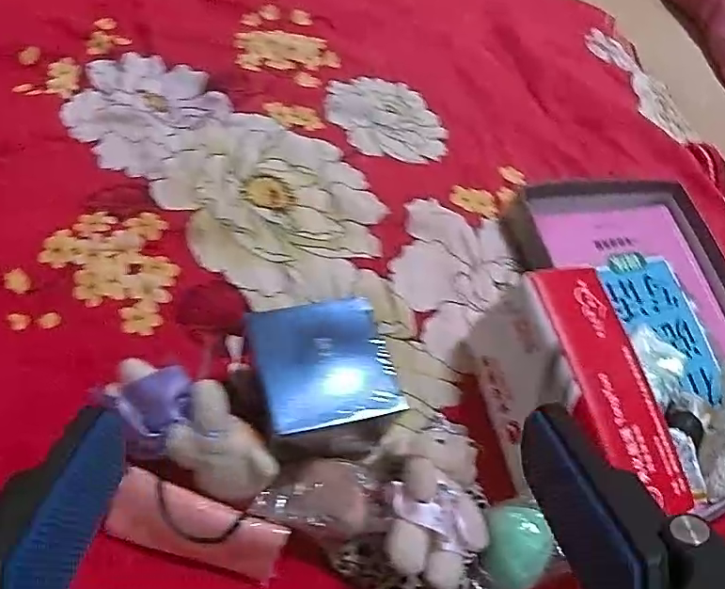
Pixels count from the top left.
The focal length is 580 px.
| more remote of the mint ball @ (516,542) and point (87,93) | point (87,93) |
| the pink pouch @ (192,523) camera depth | 28 cm |
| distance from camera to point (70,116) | 42 cm |
